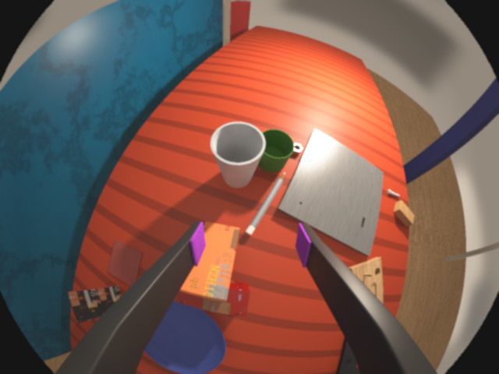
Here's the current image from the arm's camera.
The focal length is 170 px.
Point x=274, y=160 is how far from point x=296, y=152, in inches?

3.1

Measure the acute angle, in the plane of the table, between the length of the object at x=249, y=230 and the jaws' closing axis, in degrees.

59

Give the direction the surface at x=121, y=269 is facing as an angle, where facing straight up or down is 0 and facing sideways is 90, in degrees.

0

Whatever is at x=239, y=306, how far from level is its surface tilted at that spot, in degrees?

0

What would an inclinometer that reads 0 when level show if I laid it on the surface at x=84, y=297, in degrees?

90

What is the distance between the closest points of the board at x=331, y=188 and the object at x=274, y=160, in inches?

0.8

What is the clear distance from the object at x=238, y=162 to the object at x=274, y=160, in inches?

0.4

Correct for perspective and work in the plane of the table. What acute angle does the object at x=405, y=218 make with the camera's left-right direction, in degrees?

40

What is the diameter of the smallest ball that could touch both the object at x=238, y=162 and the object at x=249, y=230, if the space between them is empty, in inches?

1.5

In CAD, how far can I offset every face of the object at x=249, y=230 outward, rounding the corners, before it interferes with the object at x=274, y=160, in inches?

0.3

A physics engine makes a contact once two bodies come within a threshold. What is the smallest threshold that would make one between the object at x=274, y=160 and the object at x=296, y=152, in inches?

0.8

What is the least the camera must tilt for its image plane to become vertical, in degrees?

67

